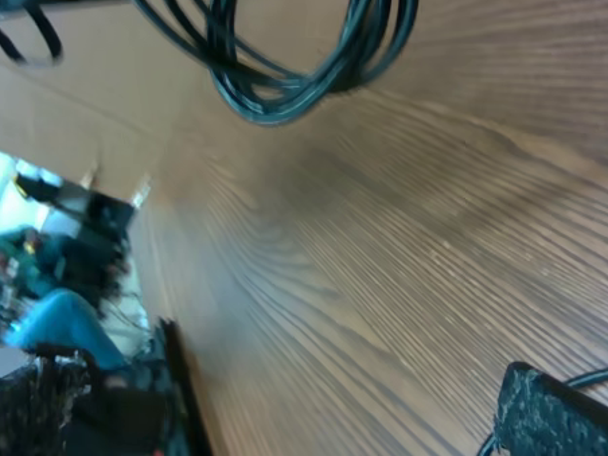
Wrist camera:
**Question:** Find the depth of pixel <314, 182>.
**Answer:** 43.0 centimeters

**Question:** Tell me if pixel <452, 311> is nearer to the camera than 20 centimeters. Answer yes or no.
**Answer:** no

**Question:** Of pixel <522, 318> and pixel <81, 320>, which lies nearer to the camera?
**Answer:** pixel <522, 318>

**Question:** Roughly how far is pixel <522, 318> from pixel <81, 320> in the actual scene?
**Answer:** 182.5 centimeters

